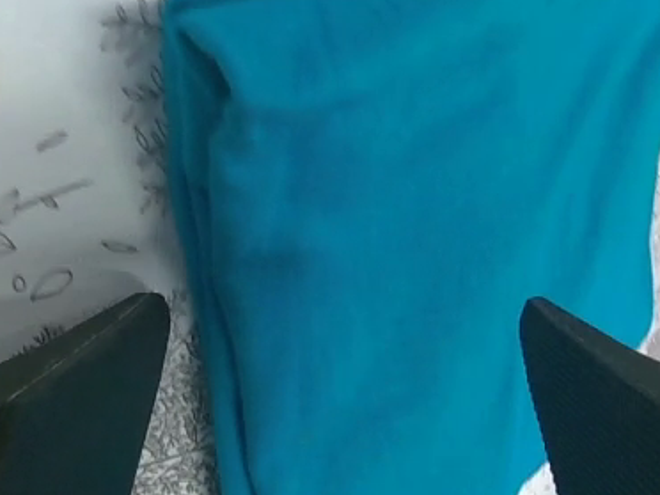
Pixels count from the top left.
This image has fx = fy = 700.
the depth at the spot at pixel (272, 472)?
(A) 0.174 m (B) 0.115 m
A
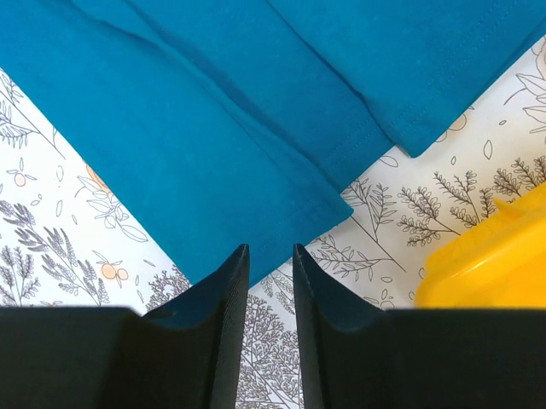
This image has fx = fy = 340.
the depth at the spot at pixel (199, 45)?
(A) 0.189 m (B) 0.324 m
A
